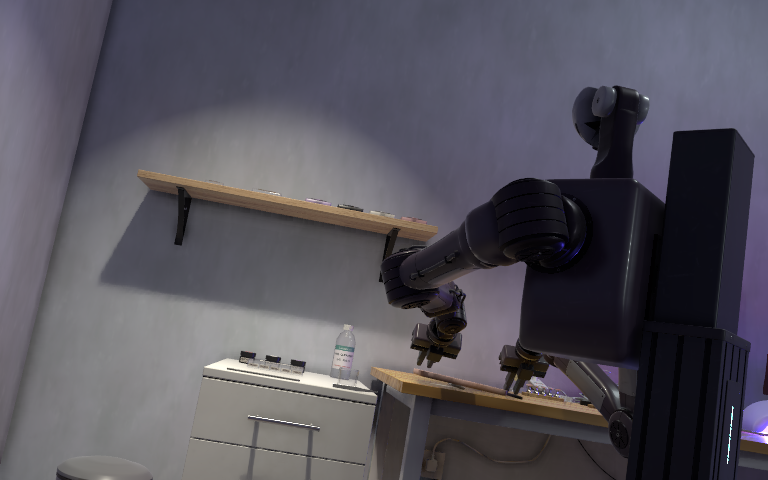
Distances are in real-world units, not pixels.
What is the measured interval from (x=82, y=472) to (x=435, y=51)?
168.0 centimetres

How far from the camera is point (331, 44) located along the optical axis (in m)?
2.429

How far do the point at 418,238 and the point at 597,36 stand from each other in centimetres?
98.0

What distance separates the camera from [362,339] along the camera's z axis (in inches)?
91.23

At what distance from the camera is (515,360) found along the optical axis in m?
1.723

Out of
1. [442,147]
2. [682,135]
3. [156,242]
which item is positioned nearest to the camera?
[682,135]

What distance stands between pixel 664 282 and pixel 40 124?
1671 mm

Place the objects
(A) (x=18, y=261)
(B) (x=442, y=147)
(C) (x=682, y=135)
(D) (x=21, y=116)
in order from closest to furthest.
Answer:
(C) (x=682, y=135) → (D) (x=21, y=116) → (A) (x=18, y=261) → (B) (x=442, y=147)

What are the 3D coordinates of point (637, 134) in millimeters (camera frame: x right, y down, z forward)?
(883, -367, 2517)

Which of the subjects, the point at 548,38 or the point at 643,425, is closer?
the point at 643,425

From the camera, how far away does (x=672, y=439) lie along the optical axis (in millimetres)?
1003

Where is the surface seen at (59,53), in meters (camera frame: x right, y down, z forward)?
(-0.903, -0.519, 2.011)

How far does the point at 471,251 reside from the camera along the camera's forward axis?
107.9 cm

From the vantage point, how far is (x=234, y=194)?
6.979ft

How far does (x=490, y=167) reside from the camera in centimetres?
244.0

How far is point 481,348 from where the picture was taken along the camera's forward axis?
2.359 metres

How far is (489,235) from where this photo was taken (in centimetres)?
103.5

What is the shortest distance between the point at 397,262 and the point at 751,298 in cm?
176.9

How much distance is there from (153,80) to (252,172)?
1.437ft

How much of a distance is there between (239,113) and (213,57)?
0.207m

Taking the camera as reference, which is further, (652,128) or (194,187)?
(652,128)

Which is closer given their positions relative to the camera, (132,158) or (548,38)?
(132,158)

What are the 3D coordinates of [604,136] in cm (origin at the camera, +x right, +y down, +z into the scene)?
(37.7, -17.7, 123.7)
